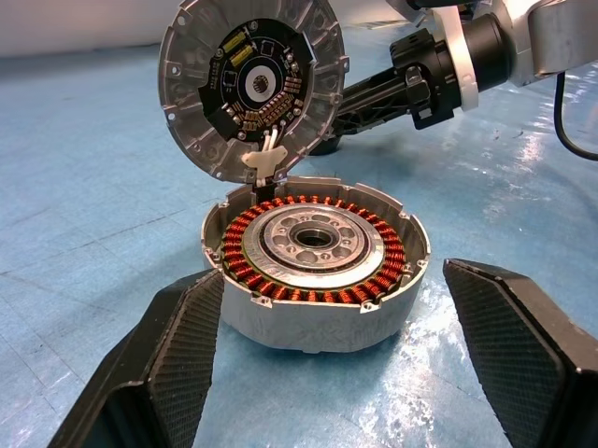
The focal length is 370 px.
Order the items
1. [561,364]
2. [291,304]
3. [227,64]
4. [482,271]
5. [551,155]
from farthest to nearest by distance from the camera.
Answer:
1. [551,155]
2. [227,64]
3. [291,304]
4. [482,271]
5. [561,364]

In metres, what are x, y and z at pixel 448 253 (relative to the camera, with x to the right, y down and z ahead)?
(0.082, 0.014, 0.203)

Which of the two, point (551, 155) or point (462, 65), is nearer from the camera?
point (462, 65)

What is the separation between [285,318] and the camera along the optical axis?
0.121 metres

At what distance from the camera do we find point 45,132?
0.294m

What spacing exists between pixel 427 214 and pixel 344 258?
108 mm

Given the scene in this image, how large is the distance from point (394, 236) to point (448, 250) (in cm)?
5.8

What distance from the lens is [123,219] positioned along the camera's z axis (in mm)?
207

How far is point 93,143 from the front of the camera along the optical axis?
0.283 meters

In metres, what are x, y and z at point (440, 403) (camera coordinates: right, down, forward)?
(0.052, 0.065, 0.134)

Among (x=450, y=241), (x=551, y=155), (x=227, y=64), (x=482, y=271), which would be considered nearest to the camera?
(x=482, y=271)

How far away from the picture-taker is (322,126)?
0.620 ft

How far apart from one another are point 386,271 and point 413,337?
1.38 inches

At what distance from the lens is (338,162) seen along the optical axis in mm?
280

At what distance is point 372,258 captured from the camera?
0.486 ft

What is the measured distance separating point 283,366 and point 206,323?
2.38 inches

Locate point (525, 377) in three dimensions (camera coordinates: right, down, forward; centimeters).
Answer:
(4.3, 2.9, 7.0)

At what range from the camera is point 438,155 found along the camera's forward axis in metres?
0.304

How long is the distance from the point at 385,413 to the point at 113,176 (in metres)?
0.214

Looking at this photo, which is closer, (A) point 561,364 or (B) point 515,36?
(A) point 561,364

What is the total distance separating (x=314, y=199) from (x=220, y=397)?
99 mm

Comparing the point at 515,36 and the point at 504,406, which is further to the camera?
the point at 515,36

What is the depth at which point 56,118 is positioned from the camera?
31.9cm
